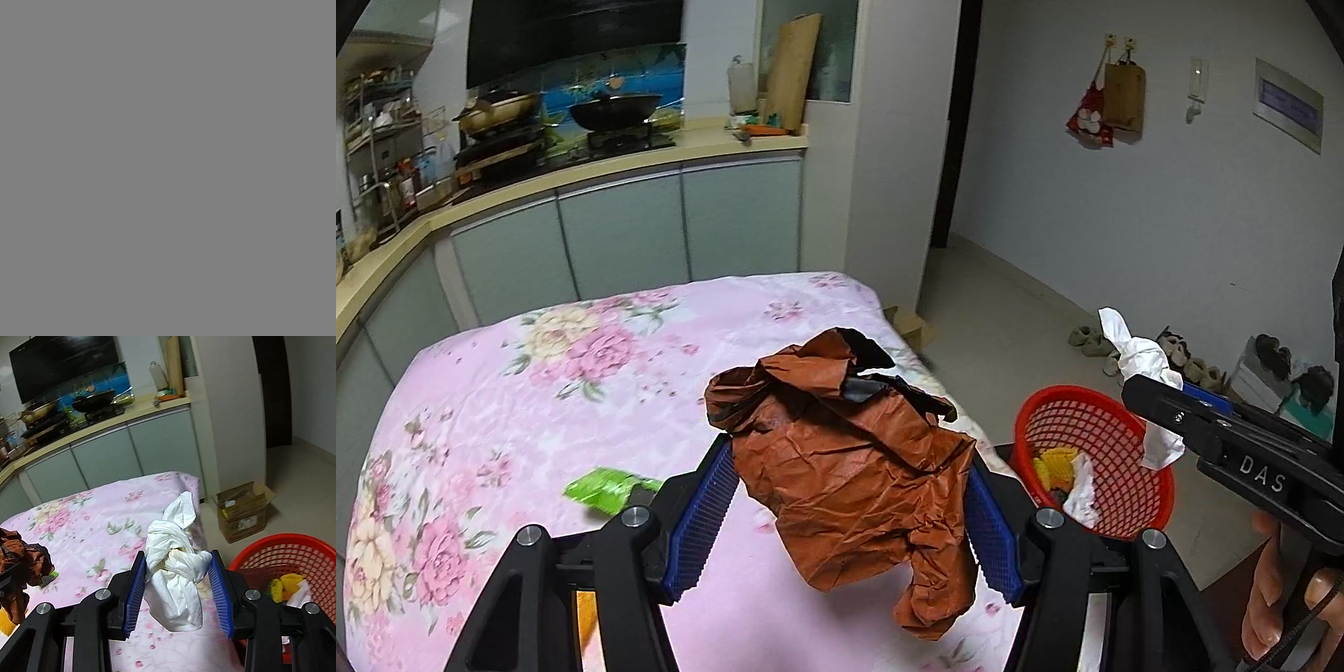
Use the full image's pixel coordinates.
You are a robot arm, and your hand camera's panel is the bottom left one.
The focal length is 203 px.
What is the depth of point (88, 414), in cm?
120.1
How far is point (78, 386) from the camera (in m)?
1.253
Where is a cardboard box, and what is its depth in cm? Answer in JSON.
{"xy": [242, 511], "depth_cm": 104.3}
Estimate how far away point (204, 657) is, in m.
0.169
